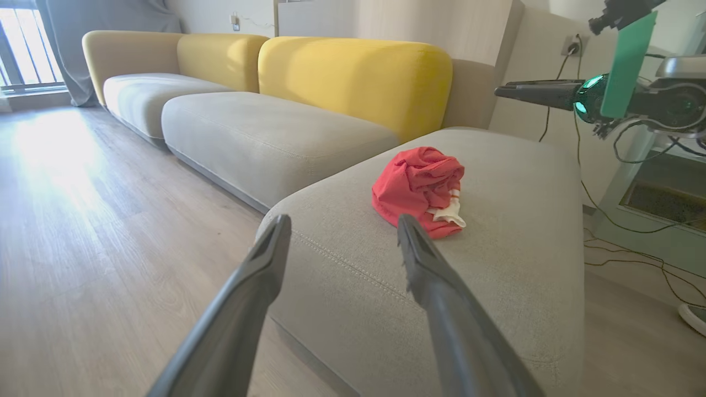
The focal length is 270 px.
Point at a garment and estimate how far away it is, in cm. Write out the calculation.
Pixel: (419, 185)
Endpoints: (372, 194), (460, 191)
Apparent size = √((460 − 372)² + (194 − 191)²) = 88 px
True size ≈ 14.6 cm
Depth = focal length × true size / apparent size = 270 × 14.6 / 88 = 44.8 cm
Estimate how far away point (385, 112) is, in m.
1.194
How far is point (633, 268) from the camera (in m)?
0.989
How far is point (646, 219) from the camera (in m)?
1.034
